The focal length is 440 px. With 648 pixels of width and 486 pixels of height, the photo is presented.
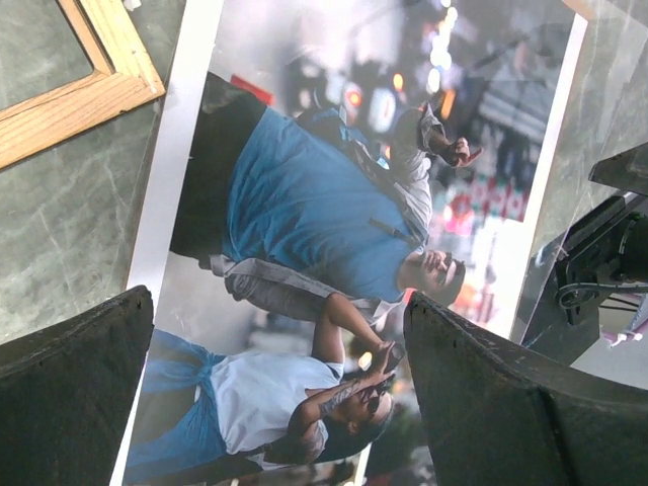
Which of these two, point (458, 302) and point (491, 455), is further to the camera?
point (458, 302)

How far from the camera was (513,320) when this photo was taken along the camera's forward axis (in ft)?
1.222

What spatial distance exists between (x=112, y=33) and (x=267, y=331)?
16.5 centimetres

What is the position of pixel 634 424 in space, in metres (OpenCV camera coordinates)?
(0.034, 0.020, 0.050)

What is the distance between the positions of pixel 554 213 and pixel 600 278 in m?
0.094

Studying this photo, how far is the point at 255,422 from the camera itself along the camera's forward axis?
0.829 feet

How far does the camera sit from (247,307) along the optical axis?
0.786 feet

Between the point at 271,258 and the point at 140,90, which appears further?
the point at 271,258

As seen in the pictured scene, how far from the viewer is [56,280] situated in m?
0.190

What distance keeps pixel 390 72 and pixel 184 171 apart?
5.50 inches

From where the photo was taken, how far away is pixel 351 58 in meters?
0.251

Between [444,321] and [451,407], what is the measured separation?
21 millimetres

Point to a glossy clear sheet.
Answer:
[617,62]

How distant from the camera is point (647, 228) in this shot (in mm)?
412

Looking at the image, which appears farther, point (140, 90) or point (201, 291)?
point (201, 291)

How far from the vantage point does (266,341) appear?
24.9cm

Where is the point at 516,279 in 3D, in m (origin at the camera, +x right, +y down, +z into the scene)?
(0.157, 0.030, 0.367)

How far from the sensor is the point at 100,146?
191mm
